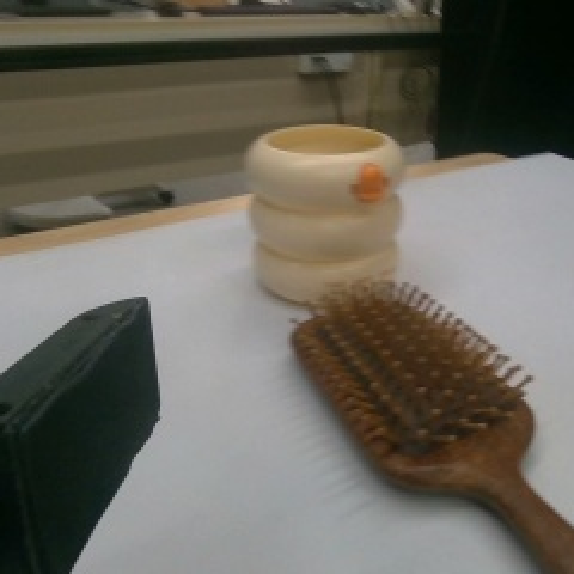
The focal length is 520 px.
Set the gripper width for the cup: how wide is it?
(A) 20.6 cm
(B) 9.5 cm

(B)

Let me know the depth of the brush.
(A) 46.9 cm
(B) 23.2 cm

(B)

